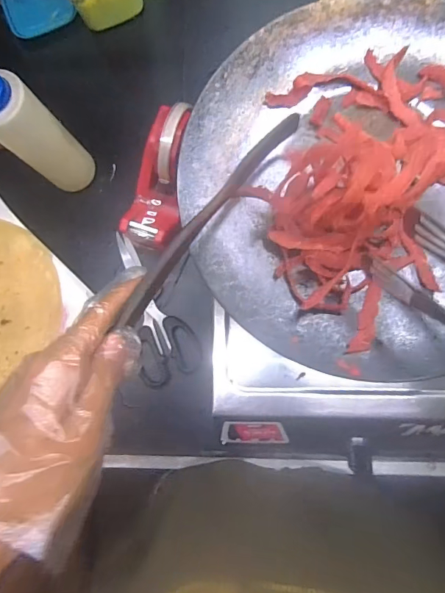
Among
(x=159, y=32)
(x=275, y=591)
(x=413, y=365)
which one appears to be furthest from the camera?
(x=159, y=32)

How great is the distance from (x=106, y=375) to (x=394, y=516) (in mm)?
287

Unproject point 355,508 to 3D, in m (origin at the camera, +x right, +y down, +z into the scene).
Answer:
(0.118, 0.188, 0.378)

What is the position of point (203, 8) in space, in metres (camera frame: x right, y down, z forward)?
(-0.027, -0.407, 0.561)

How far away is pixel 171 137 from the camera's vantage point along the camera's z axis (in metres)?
0.42

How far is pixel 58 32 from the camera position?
59.3 centimetres

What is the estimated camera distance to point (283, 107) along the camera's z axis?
1.249 ft

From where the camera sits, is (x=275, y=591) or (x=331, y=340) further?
(x=331, y=340)

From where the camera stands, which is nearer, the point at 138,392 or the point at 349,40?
the point at 349,40

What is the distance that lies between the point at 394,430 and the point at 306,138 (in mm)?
290

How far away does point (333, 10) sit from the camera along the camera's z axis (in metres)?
0.37

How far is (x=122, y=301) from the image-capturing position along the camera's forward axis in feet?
0.92

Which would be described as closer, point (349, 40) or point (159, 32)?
point (349, 40)

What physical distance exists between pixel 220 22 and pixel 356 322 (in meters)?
0.47

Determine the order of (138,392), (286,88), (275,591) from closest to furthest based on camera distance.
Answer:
(275,591)
(286,88)
(138,392)

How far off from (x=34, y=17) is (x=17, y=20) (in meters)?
0.03

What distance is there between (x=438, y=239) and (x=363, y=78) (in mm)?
185

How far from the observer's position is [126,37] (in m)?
0.57

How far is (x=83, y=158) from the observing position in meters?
0.52

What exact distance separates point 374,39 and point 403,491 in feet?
1.34

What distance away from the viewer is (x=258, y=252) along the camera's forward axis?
1.210ft

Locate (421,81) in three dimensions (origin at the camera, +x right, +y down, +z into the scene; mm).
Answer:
(178, -193, 359)

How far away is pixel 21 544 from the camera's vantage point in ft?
0.71
